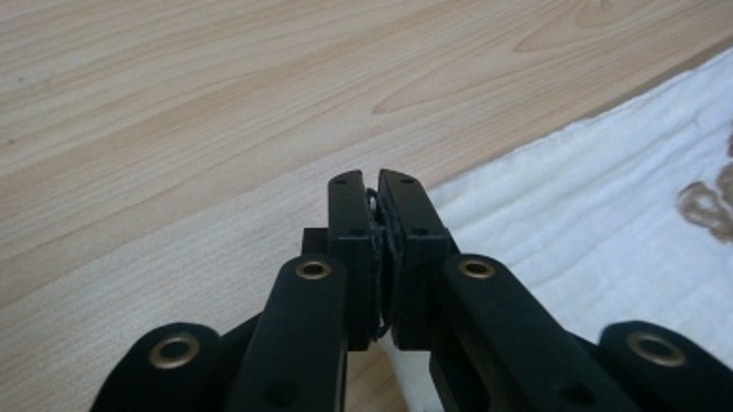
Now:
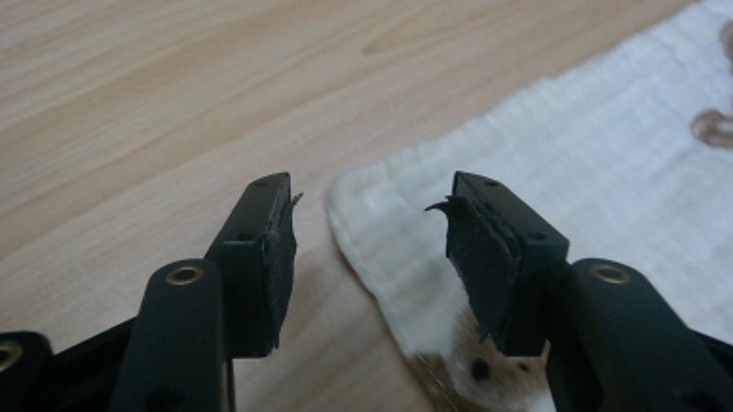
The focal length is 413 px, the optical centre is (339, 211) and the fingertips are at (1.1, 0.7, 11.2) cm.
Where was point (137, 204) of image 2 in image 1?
[160, 247]
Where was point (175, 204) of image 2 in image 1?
[196, 249]
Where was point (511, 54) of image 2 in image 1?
[509, 121]
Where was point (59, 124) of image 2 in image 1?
[83, 164]
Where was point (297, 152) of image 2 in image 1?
[309, 207]
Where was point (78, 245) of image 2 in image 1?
[101, 286]
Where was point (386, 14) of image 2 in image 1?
[395, 75]
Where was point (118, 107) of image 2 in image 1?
[140, 150]
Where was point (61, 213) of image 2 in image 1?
[84, 253]
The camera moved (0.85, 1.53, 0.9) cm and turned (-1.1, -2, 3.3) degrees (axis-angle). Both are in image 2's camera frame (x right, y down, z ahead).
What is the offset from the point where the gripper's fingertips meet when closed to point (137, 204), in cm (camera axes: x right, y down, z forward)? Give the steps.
Match in image 1: (160, 247)
Lens distortion: small
With the camera's turn undone = (160, 247) rotated by (1.1, 2, -3.3) degrees = (179, 248)
Shift in y = 248 − 204 = 44 px
Pixels from centre = 248 − 211 = 37 px
Depth = (focal length × move down − pixels from centre × move ahead) / shift = (413 × 1.53 − 37 × 0.9) / 44 = (631.89 − 33.3) / 44 = 598.59 / 44 = 13.6 cm
Right of the camera = (x − centre x) × depth / focal length = (137 − 339) × 13.6 / 413 = -6.7 cm
Down from the camera = (y − centre y) × depth / focal length = (204 − 211) × 13.6 / 413 = -0.2 cm
Offset = (right, down, depth) − fingertips = (-6.7, -0.2, 13.6) − (1.1, 0.7, 11.2) = (-7.8, -0.9, 2.4) cm
Would closing now pinch that exact spot? no
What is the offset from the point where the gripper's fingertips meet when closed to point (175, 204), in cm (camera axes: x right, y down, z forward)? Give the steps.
Match in image 1: (196, 249)
Lens distortion: small
With the camera's turn undone = (196, 249) rotated by (1.1, 2, -3.3) degrees = (214, 248)
Shift in y = 248 − 204 = 44 px
Pixels from centre = 248 − 211 = 37 px
Depth = (focal length × move down − pixels from centre × move ahead) / shift = (413 × 1.53 − 37 × 0.9) / 44 = (631.89 − 33.3) / 44 = 598.59 / 44 = 13.6 cm
Right of the camera = (x − centre x) × depth / focal length = (175 − 339) × 13.6 / 413 = -5.4 cm
Down from the camera = (y − centre y) × depth / focal length = (204 − 211) × 13.6 / 413 = -0.2 cm
Offset = (right, down, depth) − fingertips = (-5.4, -0.2, 13.6) − (1.1, 0.7, 11.2) = (-6.5, -0.9, 2.4) cm
Would closing now pinch that exact spot? no
